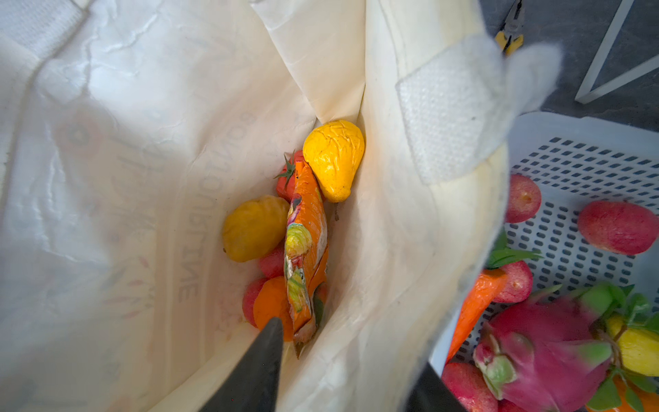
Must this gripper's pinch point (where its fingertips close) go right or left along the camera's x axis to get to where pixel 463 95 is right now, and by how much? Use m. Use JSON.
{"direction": "right", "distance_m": 0.041}

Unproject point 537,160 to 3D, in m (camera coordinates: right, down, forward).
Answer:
(0.226, -0.039, 0.255)

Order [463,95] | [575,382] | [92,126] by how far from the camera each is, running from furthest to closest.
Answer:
1. [575,382]
2. [92,126]
3. [463,95]

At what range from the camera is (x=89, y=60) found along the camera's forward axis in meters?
0.139

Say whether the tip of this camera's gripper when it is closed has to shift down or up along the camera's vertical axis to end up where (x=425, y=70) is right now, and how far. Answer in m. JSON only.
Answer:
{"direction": "up", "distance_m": 0.091}

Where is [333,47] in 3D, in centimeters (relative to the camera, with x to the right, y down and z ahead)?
(0.1, -9.6, 15.7)

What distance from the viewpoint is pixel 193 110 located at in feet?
0.635

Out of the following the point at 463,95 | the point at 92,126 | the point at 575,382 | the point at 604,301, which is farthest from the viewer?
the point at 604,301

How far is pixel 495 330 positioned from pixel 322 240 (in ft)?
0.681

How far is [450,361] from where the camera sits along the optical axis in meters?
0.291

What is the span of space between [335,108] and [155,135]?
0.151 m

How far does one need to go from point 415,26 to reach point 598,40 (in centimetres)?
41.7

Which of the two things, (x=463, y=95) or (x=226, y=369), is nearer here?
(x=463, y=95)

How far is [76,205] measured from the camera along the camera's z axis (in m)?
0.166

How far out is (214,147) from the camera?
0.219 metres

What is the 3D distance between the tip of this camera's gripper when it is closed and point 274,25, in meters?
0.152

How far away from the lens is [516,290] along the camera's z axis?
0.247 m

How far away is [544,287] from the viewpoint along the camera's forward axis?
28.6 centimetres

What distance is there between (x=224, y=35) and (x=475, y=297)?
30.8 centimetres

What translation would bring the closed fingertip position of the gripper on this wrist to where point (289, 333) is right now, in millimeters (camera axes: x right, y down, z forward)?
(-32, 46, 82)

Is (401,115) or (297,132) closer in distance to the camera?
(401,115)

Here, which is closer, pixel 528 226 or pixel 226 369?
pixel 226 369

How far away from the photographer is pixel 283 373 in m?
0.132

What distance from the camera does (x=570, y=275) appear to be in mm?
282

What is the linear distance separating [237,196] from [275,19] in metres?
0.167

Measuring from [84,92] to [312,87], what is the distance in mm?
152

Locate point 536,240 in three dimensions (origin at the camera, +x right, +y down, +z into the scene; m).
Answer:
(0.258, 0.051, 0.292)
